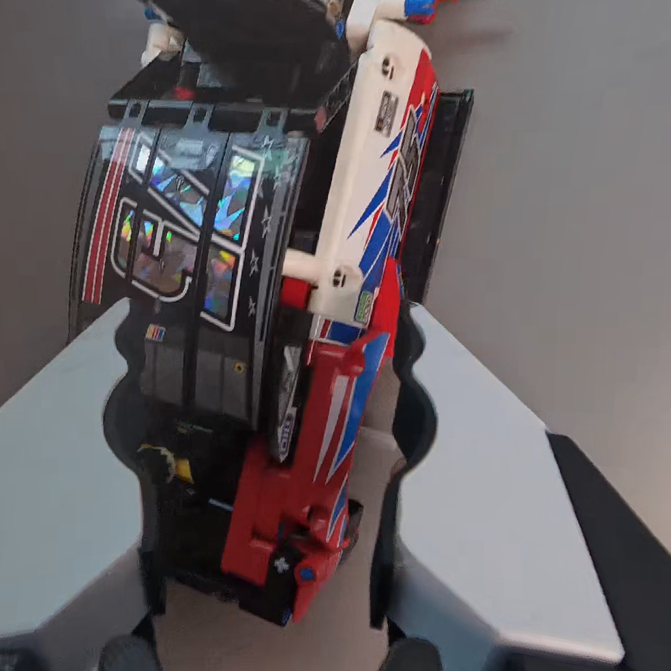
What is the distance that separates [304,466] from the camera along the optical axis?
16.2 cm

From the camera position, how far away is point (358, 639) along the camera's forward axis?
0.202m

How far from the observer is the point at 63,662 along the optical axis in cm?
6.0

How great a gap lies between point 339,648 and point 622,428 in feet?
0.415

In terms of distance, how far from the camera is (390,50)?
0.552 ft

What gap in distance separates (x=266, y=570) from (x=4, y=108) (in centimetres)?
26.9

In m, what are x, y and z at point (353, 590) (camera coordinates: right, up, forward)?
(0.005, -0.096, 0.204)

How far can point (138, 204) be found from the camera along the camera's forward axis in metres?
0.156

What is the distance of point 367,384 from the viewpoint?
17.3 cm

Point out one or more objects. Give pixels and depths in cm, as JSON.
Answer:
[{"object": "car", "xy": [258, 194], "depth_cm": 14.8}]

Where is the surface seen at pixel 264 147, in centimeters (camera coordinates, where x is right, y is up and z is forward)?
(-2.1, 5.0, 14.9)

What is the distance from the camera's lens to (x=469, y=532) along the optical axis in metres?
0.075

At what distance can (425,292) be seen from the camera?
203 millimetres
